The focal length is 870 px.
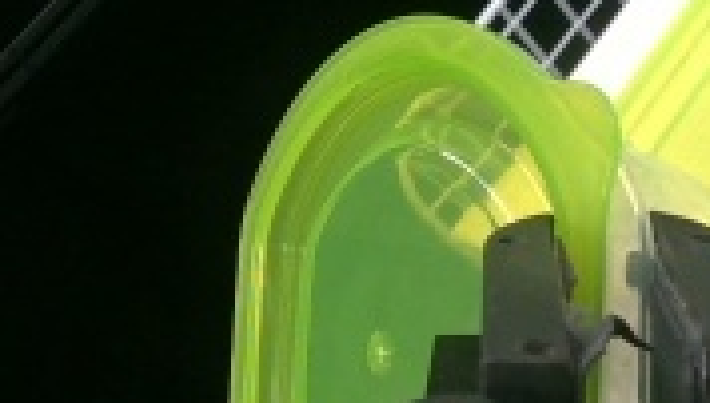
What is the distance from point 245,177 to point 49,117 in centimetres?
24.1

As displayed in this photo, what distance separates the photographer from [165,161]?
3.869 feet

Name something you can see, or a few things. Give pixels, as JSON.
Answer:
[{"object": "container", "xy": [420, 301]}]

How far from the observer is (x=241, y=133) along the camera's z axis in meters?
1.203

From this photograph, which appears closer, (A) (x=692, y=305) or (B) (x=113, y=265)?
(A) (x=692, y=305)

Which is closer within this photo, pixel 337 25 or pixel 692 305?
pixel 692 305

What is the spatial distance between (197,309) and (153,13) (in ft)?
1.267

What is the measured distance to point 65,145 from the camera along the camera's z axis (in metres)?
1.139

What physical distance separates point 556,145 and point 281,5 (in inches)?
43.10

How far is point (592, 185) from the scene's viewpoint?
12.0 cm

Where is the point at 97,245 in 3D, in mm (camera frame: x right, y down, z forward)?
(-315, 57, 1171)

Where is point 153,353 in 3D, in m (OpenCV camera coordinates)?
(-0.260, 0.203, 1.218)

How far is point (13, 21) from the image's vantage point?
1112 millimetres

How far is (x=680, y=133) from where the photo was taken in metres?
0.230

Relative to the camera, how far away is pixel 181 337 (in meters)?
1.225

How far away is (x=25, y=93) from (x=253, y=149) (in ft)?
0.891

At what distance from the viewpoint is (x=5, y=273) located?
1144 mm
